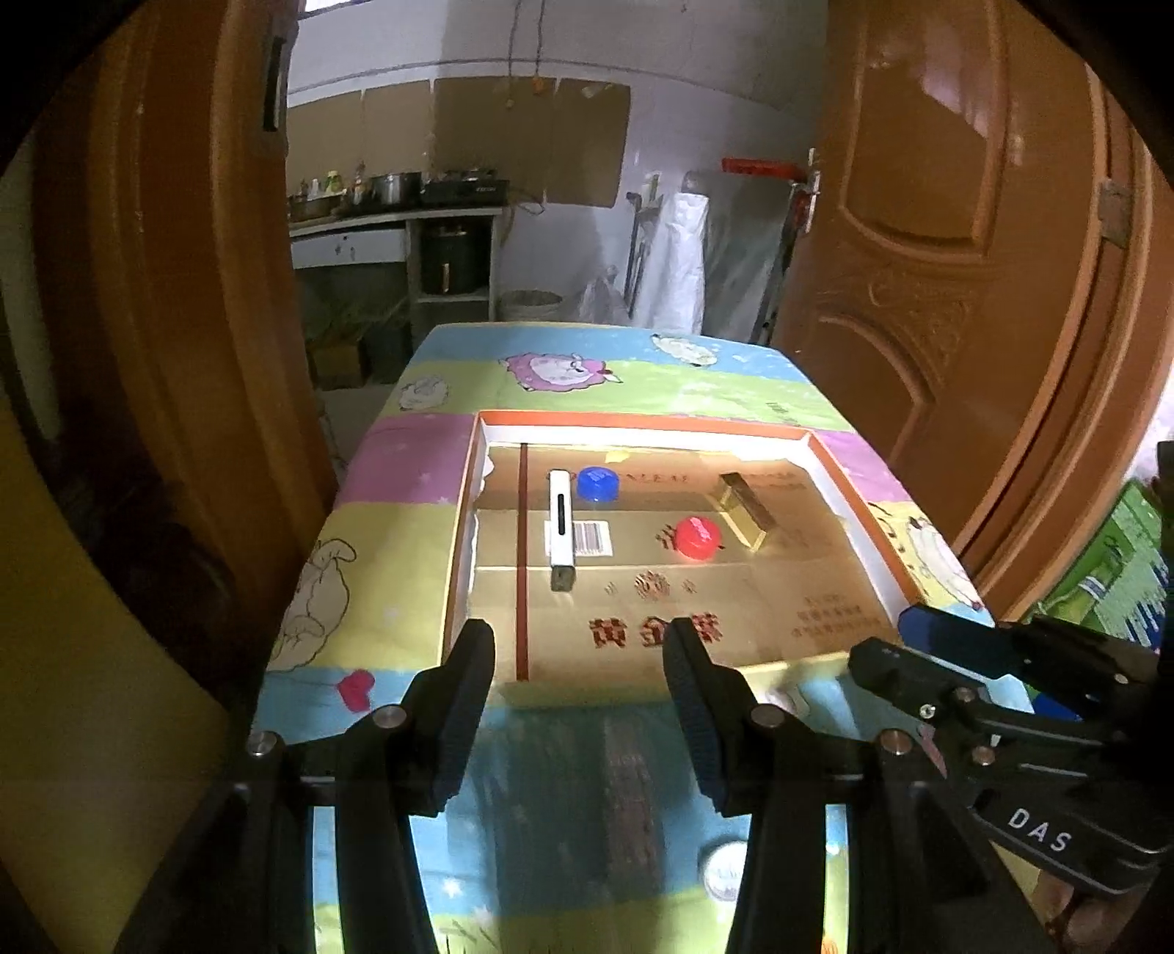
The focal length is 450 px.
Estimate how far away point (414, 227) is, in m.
1.31
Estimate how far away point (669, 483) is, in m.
0.34
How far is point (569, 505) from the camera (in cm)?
27.1
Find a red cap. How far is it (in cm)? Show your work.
Position in the image: (698, 538)
Opposite edges: (675, 532), (720, 543)
Size in pixels = sqrt((720 - 675)**2 + (543 - 532)**2) = 46 px
Real size ~ 3.0 cm
Depth = focal length * real size / size in pixels = 450 * 3.0 / 46 = 29.3 cm
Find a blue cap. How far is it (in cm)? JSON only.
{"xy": [596, 485], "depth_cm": 31.2}
